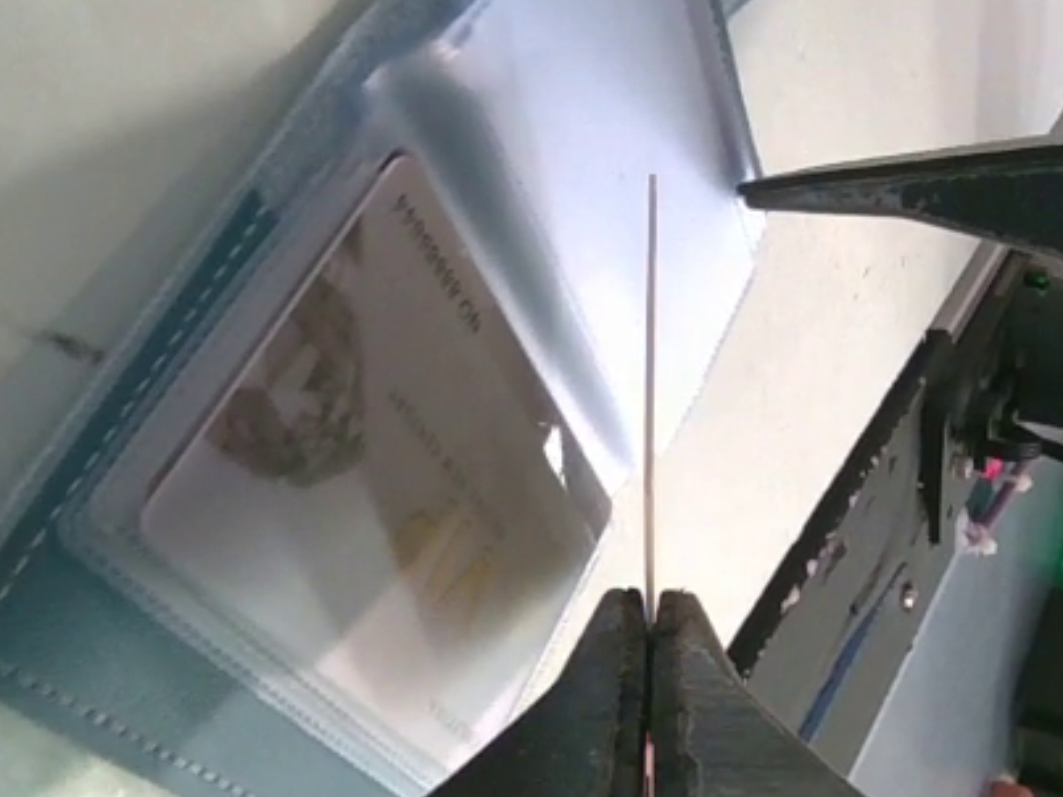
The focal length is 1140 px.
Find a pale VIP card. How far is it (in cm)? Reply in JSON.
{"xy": [365, 521], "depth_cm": 14.8}
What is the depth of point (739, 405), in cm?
27.0
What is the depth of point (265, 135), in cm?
13.0
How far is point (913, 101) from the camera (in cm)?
33.4
